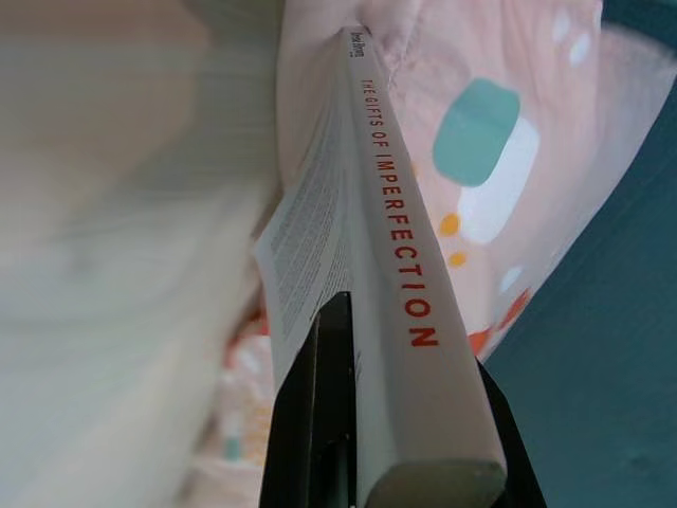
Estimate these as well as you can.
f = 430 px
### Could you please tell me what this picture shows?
A black gripper is around a white book with red lettering on its spine, with pale pink patterned fabric behind it, a blurry whitish surface on the left and a dark blue-green surface on the right.

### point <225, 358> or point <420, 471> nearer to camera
point <420, 471>

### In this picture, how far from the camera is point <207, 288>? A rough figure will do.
236 mm

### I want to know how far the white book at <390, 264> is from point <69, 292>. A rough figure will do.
169 mm

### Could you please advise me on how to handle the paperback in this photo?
Please hold it gently but firmly with its covers closed together, so that the pages don't bend or crease.

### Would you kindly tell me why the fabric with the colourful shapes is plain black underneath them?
The fabric's background is actually pale pink, not black.

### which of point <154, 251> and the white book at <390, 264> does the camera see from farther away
point <154, 251>

